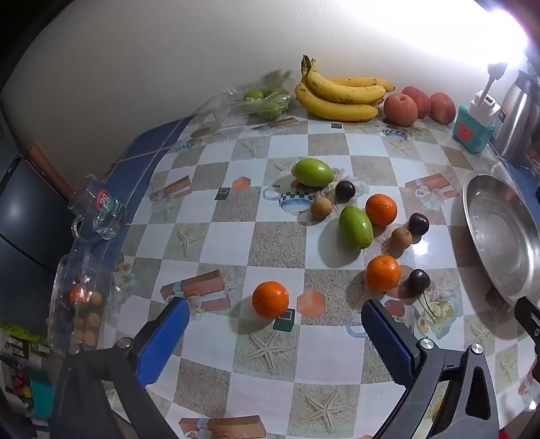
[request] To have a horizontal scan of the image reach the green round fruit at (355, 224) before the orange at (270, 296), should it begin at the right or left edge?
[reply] right
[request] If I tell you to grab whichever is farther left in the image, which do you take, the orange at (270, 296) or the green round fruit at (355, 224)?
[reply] the orange
